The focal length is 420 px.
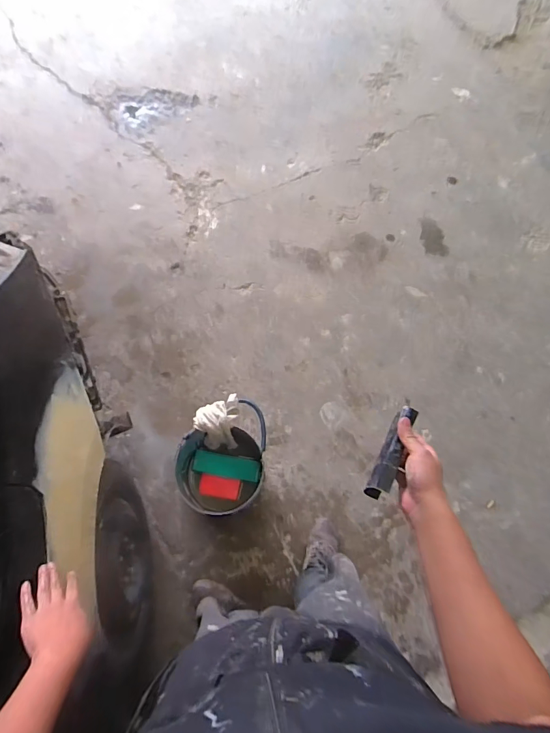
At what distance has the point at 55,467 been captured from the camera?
0.846 metres

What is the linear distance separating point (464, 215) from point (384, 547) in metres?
1.578

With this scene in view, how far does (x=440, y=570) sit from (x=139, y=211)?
196.7cm

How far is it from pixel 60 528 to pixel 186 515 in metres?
0.807

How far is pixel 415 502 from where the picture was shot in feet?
1.912

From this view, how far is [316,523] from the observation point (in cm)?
162.2

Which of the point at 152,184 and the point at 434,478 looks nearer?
the point at 434,478

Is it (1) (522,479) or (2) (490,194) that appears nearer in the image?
(1) (522,479)

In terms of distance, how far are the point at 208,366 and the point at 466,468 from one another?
1.143 meters

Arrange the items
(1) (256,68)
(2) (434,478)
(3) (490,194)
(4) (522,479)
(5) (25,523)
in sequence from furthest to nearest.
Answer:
(1) (256,68) → (3) (490,194) → (4) (522,479) → (5) (25,523) → (2) (434,478)

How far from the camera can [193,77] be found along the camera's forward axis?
2.323m

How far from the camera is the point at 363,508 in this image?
5.246 ft

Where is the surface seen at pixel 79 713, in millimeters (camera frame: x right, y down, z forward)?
(-350, 621, 749)

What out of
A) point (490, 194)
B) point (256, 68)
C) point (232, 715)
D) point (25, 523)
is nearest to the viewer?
point (232, 715)

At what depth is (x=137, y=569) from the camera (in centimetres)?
132.2

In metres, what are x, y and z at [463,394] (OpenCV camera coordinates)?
(0.829, 0.125, 1.839)

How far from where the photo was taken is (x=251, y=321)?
6.023ft

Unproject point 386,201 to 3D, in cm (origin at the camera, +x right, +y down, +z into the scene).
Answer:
(55.2, -81.6, 206.8)

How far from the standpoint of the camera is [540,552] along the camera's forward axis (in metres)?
1.619

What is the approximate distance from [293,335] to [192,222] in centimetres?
74.9

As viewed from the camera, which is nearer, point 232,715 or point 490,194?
point 232,715

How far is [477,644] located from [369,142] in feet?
7.456

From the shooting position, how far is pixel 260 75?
2318 millimetres
